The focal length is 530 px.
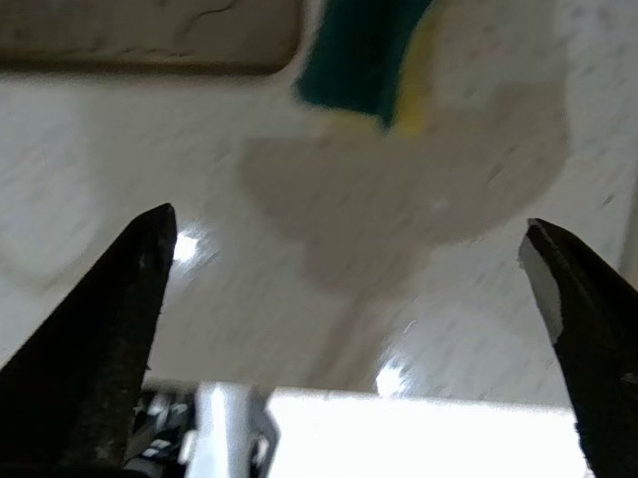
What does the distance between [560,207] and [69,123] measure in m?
0.153

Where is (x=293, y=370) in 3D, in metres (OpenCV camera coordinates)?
(-0.009, 0.044, 0.173)

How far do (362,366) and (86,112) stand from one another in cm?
11.7

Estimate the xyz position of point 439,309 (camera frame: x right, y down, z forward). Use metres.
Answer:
(0.038, 0.023, 0.170)

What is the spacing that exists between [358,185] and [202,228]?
0.164 feet

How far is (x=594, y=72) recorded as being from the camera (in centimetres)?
16.1

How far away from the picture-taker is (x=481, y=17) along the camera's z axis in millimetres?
158

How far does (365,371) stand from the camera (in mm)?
173

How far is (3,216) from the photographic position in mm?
163

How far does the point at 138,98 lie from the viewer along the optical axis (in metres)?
0.155

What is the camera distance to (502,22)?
0.158 metres

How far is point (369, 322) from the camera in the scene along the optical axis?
0.170m

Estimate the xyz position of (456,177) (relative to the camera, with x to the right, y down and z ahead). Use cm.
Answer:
(4.2, -1.9, 16.4)

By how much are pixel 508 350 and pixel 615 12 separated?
0.108 meters

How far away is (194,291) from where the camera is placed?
0.168 m

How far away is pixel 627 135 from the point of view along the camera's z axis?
0.164 meters

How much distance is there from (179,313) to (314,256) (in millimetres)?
48

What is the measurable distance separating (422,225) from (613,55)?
76 millimetres
